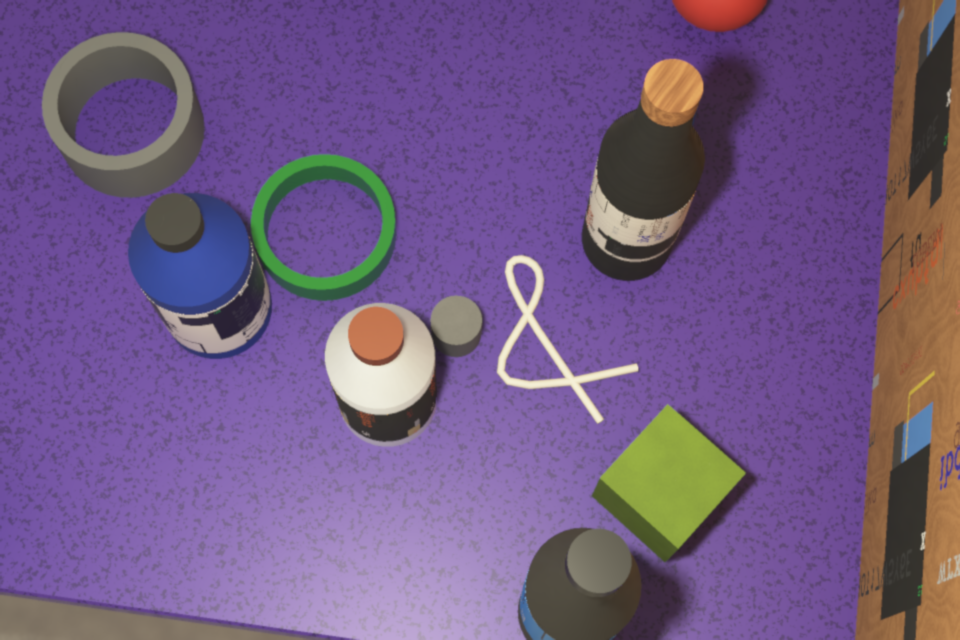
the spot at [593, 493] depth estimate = 95.0 cm
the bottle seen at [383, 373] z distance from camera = 85.1 cm
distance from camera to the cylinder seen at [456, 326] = 96.1 cm
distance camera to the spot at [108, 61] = 100.9 cm
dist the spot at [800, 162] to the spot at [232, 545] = 44.5 cm
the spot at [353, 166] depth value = 99.6 cm
